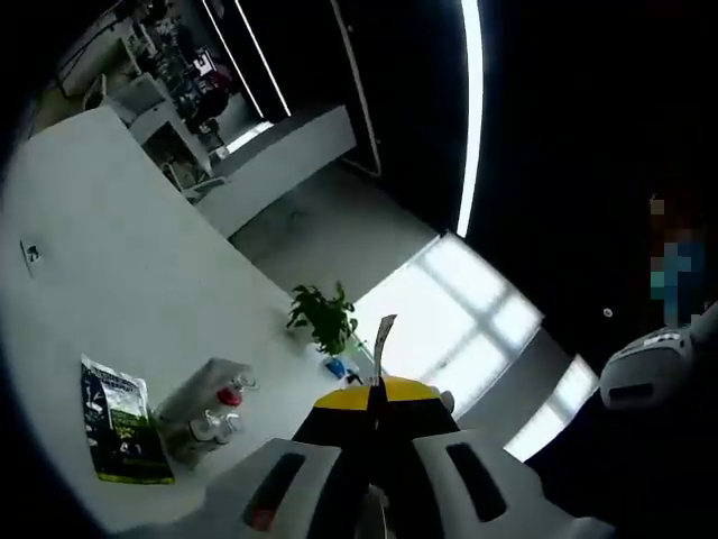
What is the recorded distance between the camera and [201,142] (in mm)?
2612

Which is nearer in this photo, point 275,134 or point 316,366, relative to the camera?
point 316,366

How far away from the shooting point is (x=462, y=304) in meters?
2.562

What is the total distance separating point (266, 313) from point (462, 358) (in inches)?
82.98

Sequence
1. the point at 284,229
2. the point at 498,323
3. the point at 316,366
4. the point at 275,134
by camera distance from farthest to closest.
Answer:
1. the point at 284,229
2. the point at 275,134
3. the point at 498,323
4. the point at 316,366

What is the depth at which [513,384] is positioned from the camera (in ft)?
6.462

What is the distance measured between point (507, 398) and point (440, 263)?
71.99 inches

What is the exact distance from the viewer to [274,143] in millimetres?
2491

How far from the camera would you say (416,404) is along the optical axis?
80 mm

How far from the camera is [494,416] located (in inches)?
73.16

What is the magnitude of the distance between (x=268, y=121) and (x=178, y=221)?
5.233 meters

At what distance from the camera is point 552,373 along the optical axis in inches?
74.21

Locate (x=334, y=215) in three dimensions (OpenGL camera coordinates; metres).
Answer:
(-0.424, 0.813, -3.462)

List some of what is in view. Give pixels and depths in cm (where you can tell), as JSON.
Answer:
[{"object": "red-capped bottle", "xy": [230, 395], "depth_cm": 23.2}, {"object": "green-and-black packet", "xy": [118, 421]}, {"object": "pale tube", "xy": [193, 387], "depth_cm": 18.3}, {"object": "white table", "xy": [79, 281]}, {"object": "potted plant", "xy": [325, 320], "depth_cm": 109.2}]

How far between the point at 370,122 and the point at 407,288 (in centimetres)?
220.1

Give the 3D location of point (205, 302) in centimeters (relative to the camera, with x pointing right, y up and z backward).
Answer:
(-44.8, -9.4, -56.4)

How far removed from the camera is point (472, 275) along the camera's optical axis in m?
2.699
